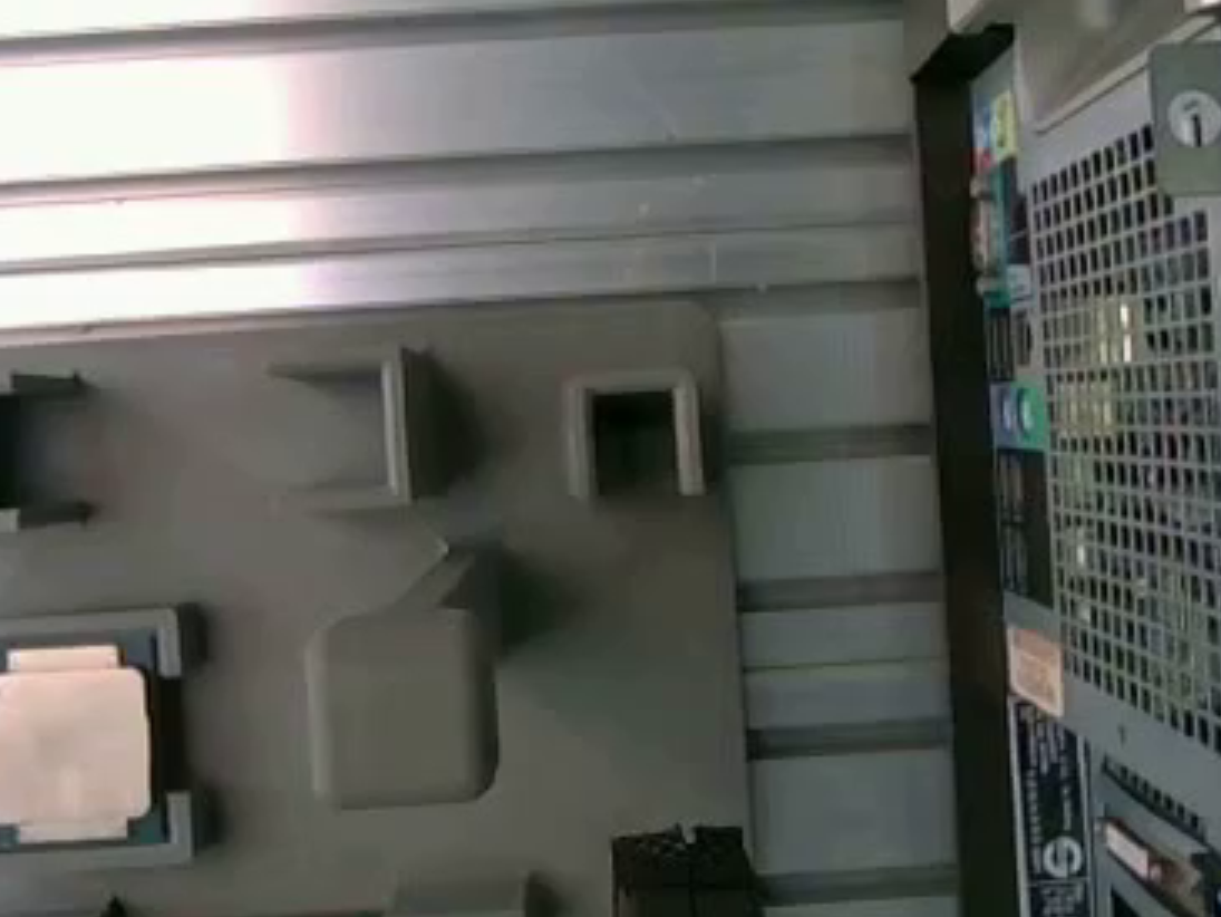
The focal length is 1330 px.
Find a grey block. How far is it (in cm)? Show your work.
Position in the image: (396, 677)
Endpoints: (306, 681), (493, 681)
Size in the image = 493 - 306 = 187 px
True size ~ 3.0 cm
Distance from the camera = focal length * true size / size in the image = 1330 * 3.0 / 187 = 21.3 cm
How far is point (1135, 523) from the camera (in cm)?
25.6
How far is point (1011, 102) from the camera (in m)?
0.313
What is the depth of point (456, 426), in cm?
35.4
